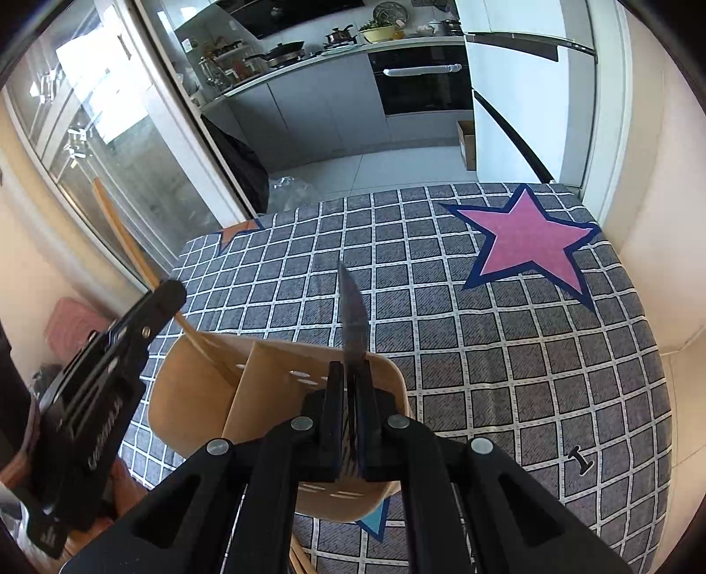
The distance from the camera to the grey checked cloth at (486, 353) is 224 mm.
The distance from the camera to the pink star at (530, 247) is 271 mm.
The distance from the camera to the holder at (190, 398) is 159 mm.
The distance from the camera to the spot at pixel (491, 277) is 267 mm.
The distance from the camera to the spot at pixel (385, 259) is 326 mm.
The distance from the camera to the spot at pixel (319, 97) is 1373 mm.
